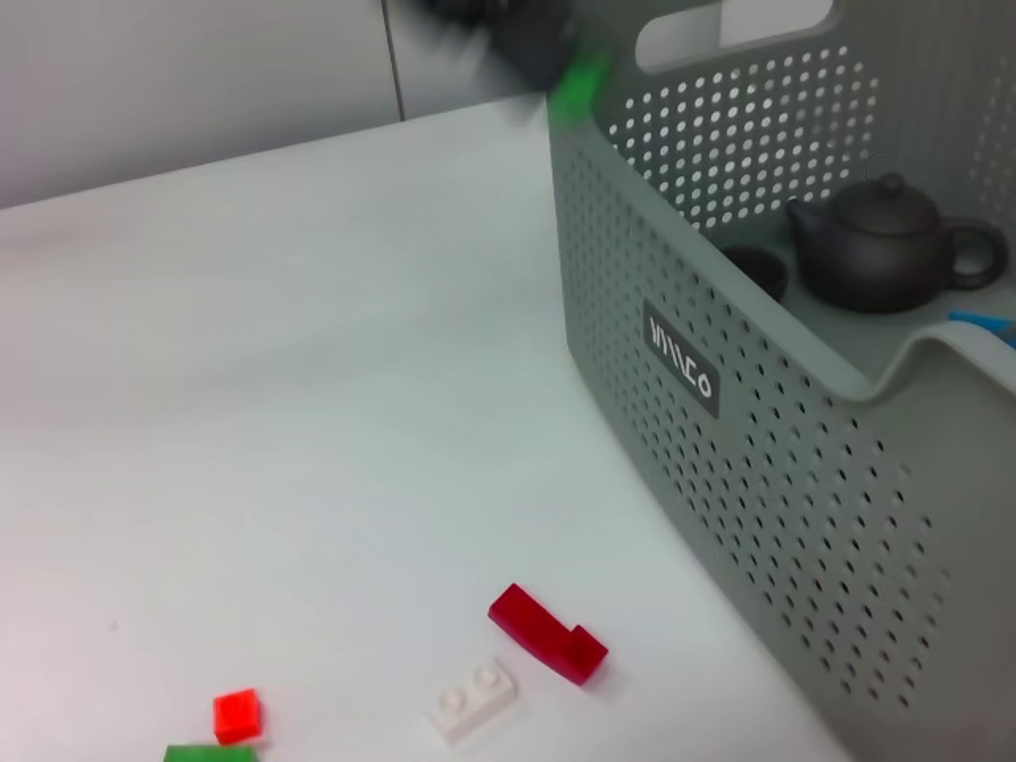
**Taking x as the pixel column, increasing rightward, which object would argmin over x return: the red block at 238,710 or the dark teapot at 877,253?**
the red block

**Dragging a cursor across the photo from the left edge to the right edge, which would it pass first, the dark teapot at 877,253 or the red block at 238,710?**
the red block

